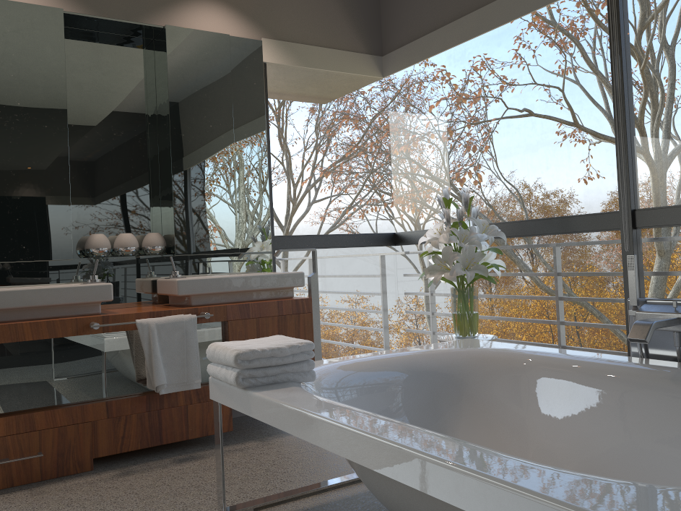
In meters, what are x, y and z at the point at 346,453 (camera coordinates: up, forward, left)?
(-0.49, 1.61, -0.02)

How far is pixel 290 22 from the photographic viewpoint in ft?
13.6

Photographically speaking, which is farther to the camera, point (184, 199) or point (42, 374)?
point (184, 199)

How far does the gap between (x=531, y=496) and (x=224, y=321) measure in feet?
8.04

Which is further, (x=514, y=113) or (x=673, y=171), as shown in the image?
(x=514, y=113)

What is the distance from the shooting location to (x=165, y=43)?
3.68 meters

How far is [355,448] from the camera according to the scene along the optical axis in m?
1.57

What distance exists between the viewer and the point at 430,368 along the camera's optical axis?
2.70m

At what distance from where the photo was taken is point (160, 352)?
10.0ft

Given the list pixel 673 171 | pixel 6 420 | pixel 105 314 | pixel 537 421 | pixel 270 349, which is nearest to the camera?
pixel 270 349

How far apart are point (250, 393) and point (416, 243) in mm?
2458

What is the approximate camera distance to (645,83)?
12.6 metres

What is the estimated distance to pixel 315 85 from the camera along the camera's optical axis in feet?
34.1

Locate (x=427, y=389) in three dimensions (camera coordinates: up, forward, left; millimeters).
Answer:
(-553, 2666, -359)

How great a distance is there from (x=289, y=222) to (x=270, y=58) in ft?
69.7

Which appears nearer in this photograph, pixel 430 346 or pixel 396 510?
pixel 396 510

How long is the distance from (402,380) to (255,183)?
180 centimetres

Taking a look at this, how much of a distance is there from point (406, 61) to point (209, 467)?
2845 millimetres

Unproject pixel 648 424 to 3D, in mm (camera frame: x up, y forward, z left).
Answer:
(-550, 2099, -1003)

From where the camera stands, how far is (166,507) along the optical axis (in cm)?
248

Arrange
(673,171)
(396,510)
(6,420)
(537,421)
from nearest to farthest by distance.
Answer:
(396,510) → (537,421) → (6,420) → (673,171)

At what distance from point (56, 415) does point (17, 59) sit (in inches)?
70.4

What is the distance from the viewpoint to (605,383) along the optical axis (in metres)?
2.27
